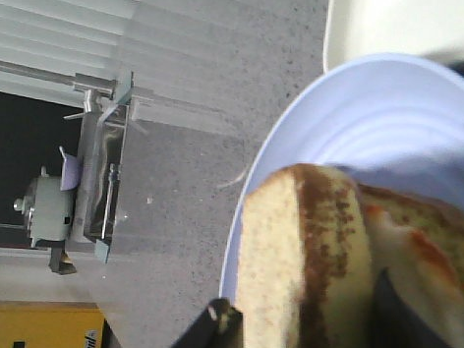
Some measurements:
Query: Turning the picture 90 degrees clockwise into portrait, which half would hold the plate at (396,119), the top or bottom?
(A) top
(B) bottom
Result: (B) bottom
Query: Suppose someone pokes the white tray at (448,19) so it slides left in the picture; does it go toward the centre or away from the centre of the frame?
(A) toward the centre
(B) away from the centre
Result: (A) toward the centre
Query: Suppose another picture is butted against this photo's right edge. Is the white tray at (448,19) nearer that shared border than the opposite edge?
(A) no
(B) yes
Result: (B) yes
